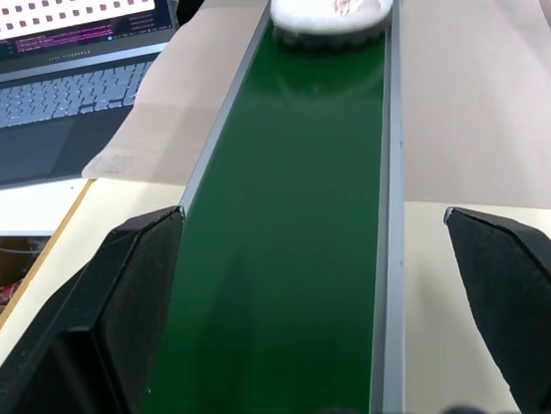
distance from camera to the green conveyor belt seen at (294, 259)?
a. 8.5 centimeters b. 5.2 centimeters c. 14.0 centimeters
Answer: c. 14.0 centimeters
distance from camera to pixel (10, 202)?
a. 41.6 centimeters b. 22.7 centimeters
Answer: a. 41.6 centimeters
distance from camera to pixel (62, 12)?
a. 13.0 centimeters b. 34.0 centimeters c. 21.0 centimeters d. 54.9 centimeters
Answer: d. 54.9 centimeters
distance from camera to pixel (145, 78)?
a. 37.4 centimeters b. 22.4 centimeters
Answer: a. 37.4 centimeters
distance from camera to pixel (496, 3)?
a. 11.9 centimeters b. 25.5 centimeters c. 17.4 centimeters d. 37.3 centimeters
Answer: d. 37.3 centimeters
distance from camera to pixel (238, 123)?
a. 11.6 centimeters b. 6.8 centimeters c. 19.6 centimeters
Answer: c. 19.6 centimeters
